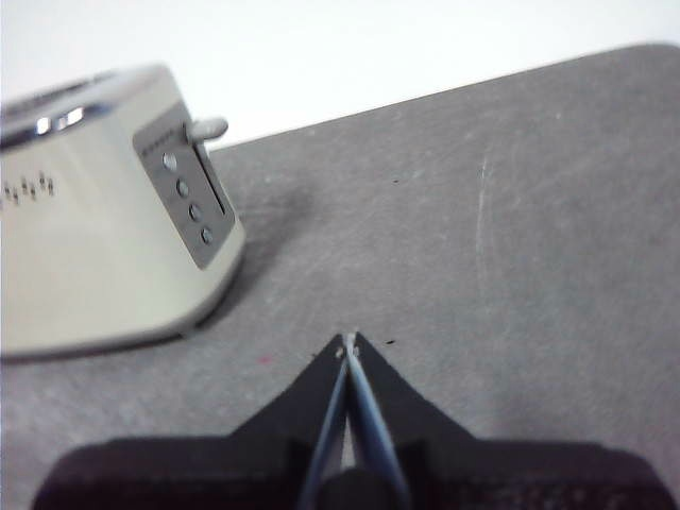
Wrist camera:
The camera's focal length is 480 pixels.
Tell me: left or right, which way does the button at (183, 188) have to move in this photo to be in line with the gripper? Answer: Right.
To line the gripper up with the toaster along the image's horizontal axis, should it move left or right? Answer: Left.
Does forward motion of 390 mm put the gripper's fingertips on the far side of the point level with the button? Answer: Yes.
